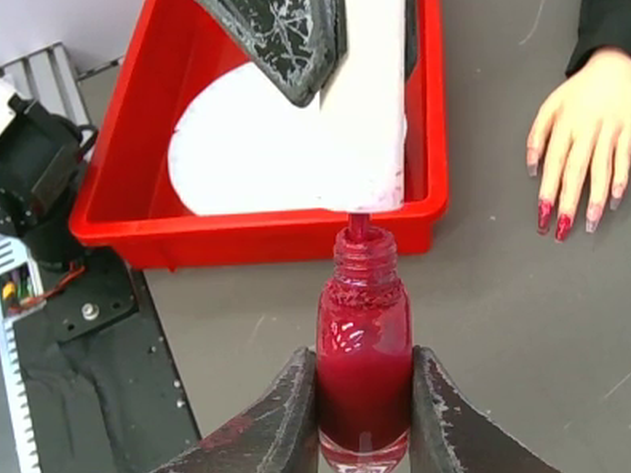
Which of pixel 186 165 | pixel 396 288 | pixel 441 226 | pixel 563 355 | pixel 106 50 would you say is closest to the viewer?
pixel 396 288

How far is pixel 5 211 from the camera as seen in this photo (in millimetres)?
480

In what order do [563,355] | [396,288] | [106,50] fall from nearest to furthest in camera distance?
1. [396,288]
2. [563,355]
3. [106,50]

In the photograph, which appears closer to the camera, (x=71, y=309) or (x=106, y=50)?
(x=71, y=309)

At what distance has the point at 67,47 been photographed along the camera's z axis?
79.9 cm

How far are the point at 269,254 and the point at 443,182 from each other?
6.19 inches

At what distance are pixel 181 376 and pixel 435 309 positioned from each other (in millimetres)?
205

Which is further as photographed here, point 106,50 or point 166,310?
point 106,50

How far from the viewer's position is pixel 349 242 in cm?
12.3

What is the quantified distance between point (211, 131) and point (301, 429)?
20.21 inches

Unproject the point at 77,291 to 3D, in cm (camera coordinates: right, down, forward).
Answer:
(-20.2, 4.8, 55.8)

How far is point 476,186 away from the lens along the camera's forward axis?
1.779ft

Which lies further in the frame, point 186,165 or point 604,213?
point 186,165

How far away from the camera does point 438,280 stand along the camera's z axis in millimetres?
496

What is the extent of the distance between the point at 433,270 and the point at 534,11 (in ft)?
1.106

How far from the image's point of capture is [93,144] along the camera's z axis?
569 millimetres

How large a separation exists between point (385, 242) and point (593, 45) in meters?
0.521

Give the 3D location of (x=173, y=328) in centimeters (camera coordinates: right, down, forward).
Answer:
(-11.5, 7.6, 52.4)

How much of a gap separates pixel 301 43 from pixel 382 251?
4.1 cm

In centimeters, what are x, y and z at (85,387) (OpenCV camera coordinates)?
(-17.9, 11.9, 50.3)

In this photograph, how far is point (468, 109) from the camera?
596mm

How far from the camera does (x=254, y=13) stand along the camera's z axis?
0.379 feet

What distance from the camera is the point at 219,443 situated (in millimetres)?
91
